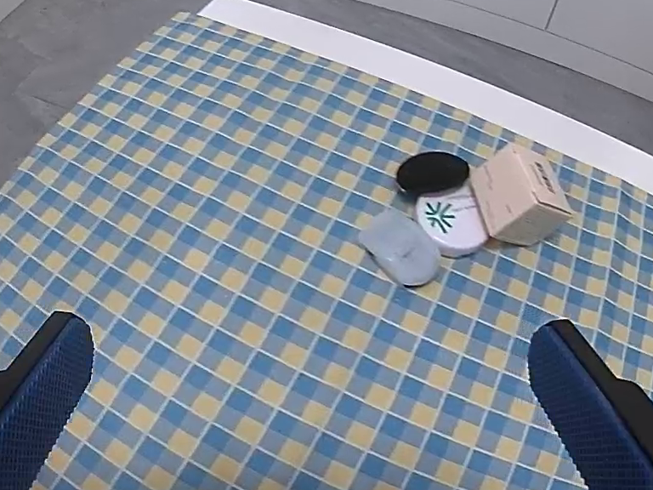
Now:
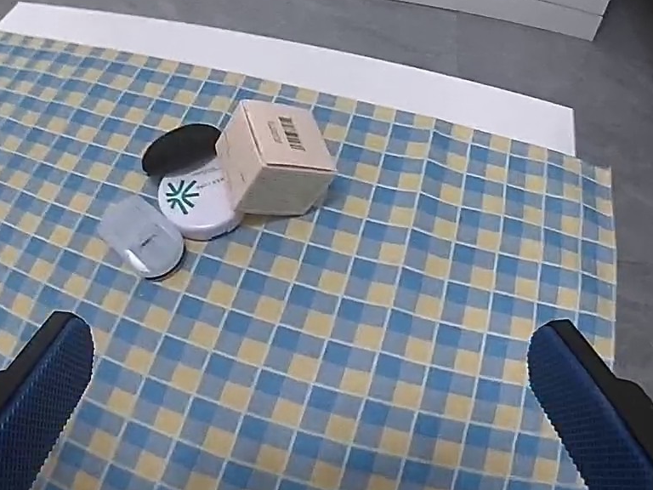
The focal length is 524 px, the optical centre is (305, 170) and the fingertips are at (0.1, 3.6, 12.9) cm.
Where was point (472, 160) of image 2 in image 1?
[646, 218]
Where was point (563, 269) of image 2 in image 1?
out of view
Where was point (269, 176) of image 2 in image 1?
[535, 212]
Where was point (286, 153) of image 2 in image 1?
[547, 194]
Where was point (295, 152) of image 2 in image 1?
[551, 194]
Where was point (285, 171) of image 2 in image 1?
[547, 210]
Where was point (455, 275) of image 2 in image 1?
[637, 309]
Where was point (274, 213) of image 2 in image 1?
[512, 242]
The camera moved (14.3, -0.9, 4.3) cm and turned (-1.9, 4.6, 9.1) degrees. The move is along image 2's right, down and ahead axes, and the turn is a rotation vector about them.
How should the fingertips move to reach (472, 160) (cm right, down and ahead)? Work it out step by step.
Match in image 1: (646, 218)
Lens distortion: too large to triangulate
Estimated depth ≈ 35.1 cm
Right of the camera ≈ 11.6 cm
Down from the camera ≈ -0.7 cm
From the fingertips = (right, down, depth) - fingertips = (11.6, -0.7, 35.1) - (0.1, 3.6, 12.9) = (11.5, -4.3, 22.2) cm
Would closing now pinch that exact spot? no
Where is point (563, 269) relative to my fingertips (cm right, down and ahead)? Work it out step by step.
Match in image 1: out of view, so can't triangulate
Estimated depth ≈ 30.1 cm
Right of the camera ≈ 16.5 cm
Down from the camera ≈ 6.3 cm
From the fingertips = (right, down, depth) - fingertips = (16.5, 6.3, 30.1) - (0.1, 3.6, 12.9) = (16.4, 2.7, 17.2) cm
Would closing now pinch that exact spot? no
